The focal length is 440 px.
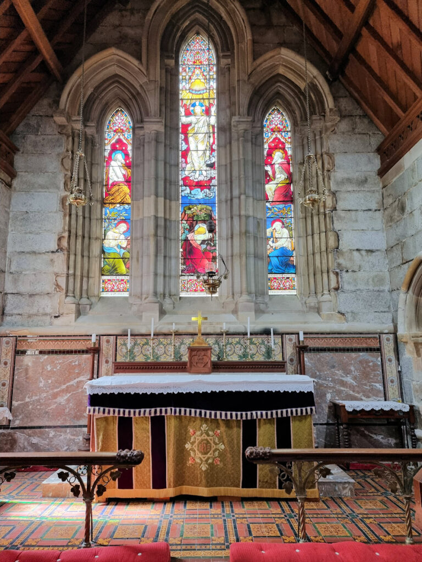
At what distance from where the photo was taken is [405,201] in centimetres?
605

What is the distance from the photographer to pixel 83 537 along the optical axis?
138 inches

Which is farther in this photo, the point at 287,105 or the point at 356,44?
the point at 287,105

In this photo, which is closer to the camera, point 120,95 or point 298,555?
point 298,555

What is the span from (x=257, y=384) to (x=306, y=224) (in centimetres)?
341

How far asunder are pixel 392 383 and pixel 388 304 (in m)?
1.14

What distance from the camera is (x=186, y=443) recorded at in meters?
4.47

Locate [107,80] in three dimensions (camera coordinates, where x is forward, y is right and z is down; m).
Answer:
(7.34, -1.70, -3.31)

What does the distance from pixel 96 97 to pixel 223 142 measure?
223cm

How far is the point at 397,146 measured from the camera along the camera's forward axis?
6.30 metres

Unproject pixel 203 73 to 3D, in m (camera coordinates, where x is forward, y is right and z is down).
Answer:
(7.66, -0.13, -3.58)

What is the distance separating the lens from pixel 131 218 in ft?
23.4

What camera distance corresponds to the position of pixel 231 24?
7.39m

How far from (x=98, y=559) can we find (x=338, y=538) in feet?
7.19

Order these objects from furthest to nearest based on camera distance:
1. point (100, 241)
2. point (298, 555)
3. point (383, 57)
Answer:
1. point (100, 241)
2. point (383, 57)
3. point (298, 555)

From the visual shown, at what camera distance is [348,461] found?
2504 millimetres

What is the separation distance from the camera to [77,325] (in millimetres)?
6422

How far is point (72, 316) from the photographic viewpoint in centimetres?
649

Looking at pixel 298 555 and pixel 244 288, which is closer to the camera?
pixel 298 555

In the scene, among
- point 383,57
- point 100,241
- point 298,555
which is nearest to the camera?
point 298,555

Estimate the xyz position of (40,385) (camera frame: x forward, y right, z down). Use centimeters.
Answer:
(616, -237, 145)

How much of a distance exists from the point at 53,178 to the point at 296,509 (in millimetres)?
5629

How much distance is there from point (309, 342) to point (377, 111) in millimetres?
3646
